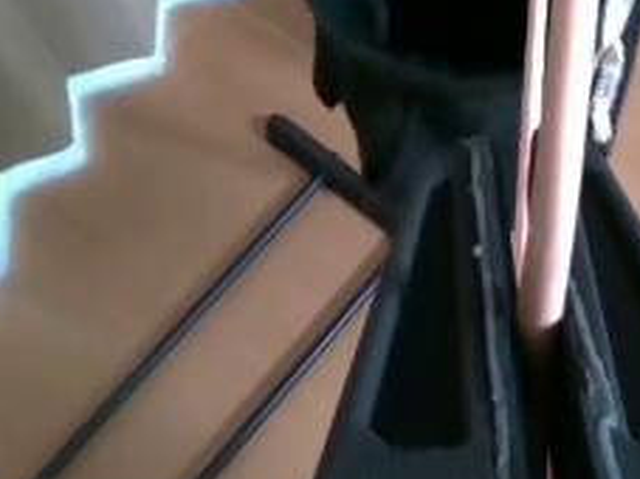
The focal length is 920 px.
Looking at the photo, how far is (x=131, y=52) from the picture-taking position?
1424 mm

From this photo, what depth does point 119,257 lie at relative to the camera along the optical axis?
139.1 cm

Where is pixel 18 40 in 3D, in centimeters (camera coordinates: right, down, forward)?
(-38.9, -26.2, 125.4)

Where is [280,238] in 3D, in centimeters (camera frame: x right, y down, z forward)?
(-5.3, -0.3, 136.8)

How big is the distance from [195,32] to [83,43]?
0.691ft

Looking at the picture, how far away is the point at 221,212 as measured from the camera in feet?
4.59

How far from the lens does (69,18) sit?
51.75 inches

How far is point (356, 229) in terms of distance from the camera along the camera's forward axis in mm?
1357

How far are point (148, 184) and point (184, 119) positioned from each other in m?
0.12

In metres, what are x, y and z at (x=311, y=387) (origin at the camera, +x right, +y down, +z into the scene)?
(-0.007, 0.202, 1.281)

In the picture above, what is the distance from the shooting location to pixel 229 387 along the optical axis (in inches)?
50.97

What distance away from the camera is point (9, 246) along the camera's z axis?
142.0cm

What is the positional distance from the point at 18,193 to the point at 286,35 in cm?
47.6

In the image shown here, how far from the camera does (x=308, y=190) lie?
137.7 centimetres

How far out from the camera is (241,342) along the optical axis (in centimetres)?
131.7

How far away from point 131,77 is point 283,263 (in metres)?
0.40
